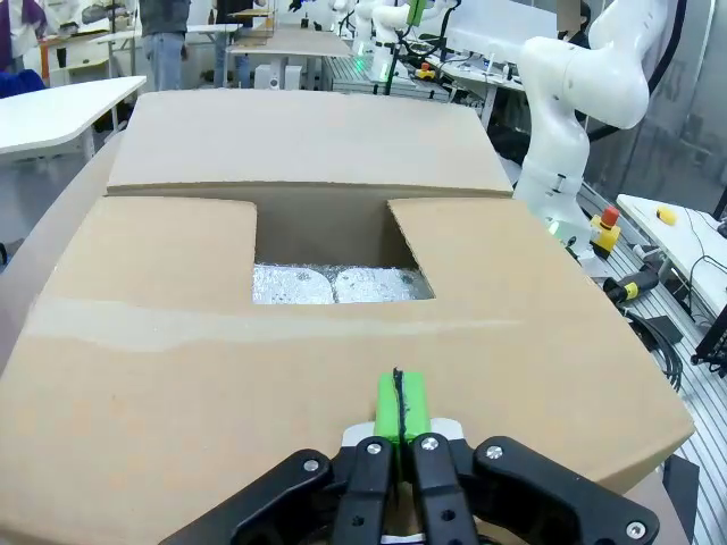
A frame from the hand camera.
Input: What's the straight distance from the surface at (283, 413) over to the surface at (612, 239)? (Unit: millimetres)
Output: 847
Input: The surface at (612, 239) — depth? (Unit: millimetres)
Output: 760
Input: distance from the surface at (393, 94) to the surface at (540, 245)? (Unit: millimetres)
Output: 1808
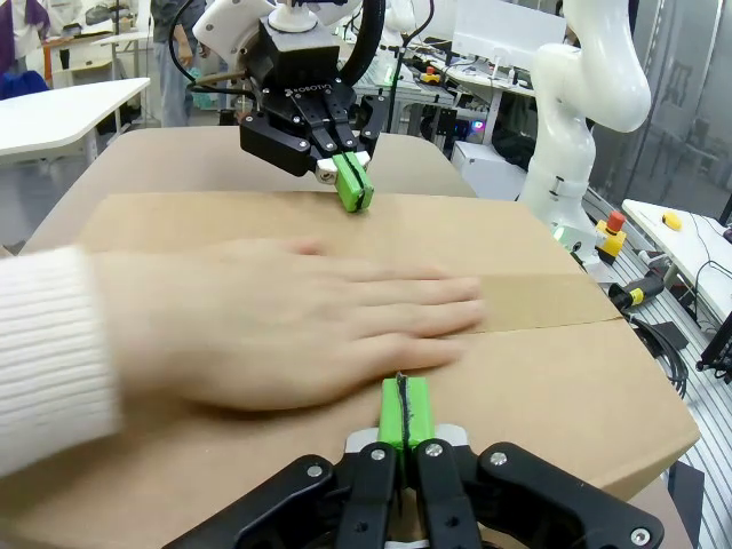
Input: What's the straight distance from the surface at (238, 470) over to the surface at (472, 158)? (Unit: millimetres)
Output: 1939
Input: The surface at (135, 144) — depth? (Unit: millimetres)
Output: 601
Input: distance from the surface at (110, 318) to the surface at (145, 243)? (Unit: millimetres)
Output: 130
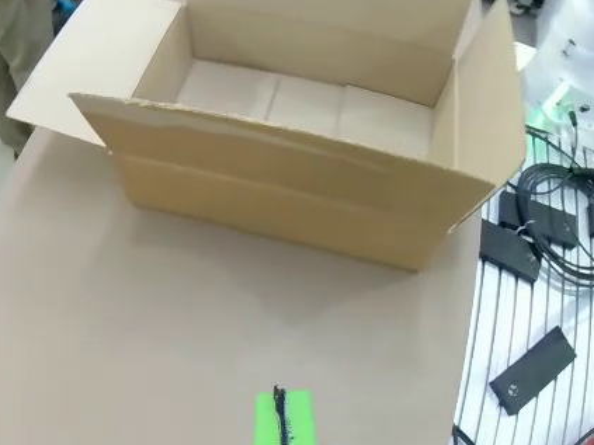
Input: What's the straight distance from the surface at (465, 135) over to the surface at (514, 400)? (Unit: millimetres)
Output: 377
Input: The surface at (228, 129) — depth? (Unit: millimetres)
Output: 383
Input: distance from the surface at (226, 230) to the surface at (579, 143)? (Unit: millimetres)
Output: 714
